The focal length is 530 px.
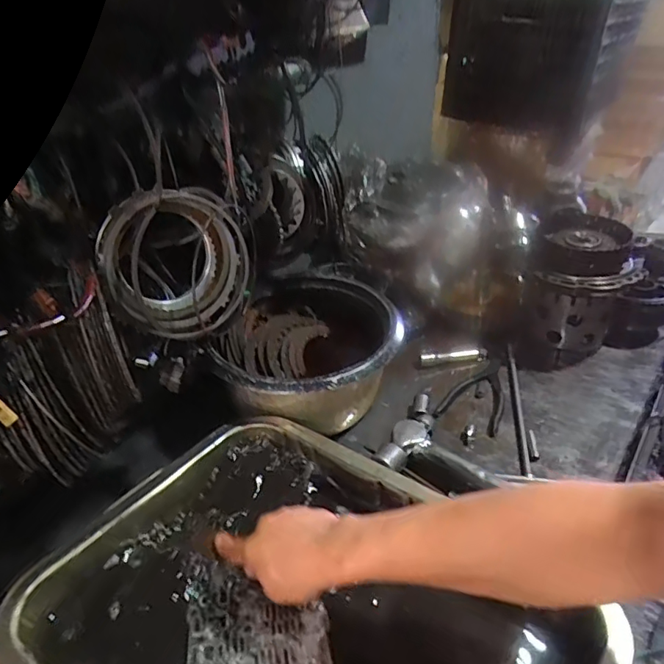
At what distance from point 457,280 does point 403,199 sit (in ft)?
0.603

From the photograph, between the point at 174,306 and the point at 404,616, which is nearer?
the point at 404,616

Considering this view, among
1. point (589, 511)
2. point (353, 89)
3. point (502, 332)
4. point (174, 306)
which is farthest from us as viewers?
point (353, 89)

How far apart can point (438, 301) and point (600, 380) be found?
0.310m

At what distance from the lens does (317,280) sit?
2.924ft

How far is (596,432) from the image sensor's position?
74.5cm

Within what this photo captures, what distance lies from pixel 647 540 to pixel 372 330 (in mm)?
559

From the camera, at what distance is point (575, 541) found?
0.366m

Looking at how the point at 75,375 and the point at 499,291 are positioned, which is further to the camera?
the point at 499,291

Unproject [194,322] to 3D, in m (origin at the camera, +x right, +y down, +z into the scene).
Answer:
(-0.148, -0.010, 0.566)

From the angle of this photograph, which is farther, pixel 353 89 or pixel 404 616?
pixel 353 89

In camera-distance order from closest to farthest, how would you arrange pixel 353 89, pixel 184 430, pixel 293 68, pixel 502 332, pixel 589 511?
pixel 589 511 → pixel 293 68 → pixel 184 430 → pixel 502 332 → pixel 353 89

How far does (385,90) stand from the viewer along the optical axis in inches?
48.80

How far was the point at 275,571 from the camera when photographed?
1.563ft

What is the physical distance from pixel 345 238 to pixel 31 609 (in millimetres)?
776

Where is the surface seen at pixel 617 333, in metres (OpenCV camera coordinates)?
(0.479, 0.002, 0.881)

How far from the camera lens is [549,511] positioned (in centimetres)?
37.8

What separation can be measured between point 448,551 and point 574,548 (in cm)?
9.2

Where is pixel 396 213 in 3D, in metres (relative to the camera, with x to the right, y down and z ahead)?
(0.118, -0.218, 0.967)

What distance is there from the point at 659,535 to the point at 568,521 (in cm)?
5.5

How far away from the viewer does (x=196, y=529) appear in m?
0.605

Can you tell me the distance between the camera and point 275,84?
0.737 meters

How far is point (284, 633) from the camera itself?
50.7 cm
